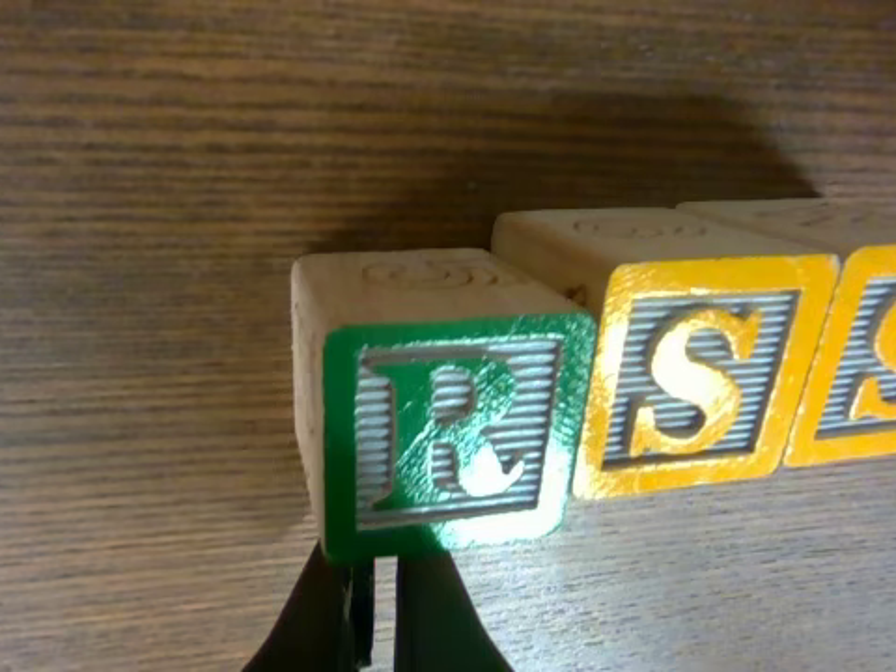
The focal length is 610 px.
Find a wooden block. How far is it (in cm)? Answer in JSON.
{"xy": [443, 351], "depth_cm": 6.0}
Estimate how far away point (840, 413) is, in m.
0.077
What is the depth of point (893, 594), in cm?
14.7
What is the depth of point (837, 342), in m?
0.072
